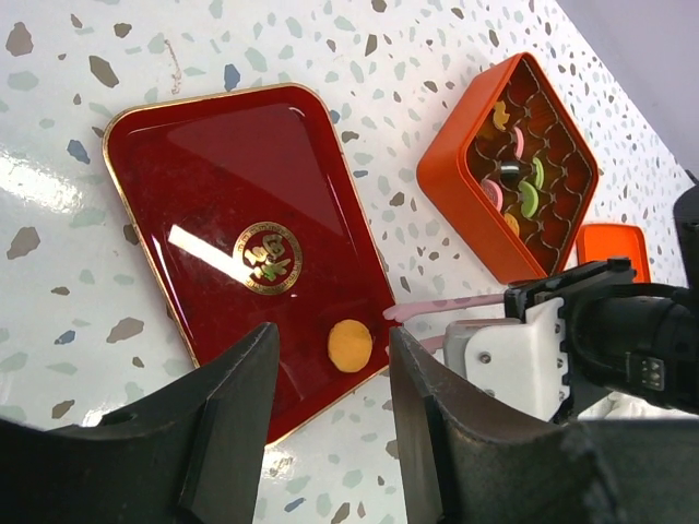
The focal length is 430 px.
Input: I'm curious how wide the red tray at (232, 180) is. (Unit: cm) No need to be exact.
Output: approx. 16 centimeters
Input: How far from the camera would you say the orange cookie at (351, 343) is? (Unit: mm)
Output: approx. 347 millimeters
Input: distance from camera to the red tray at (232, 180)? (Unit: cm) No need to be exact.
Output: approx. 31 centimeters
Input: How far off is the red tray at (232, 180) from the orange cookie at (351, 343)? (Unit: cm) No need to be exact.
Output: approx. 16 centimeters
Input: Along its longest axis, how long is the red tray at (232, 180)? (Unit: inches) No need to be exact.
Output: approx. 9 inches
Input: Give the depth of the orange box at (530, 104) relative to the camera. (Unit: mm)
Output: approx. 462 millimeters
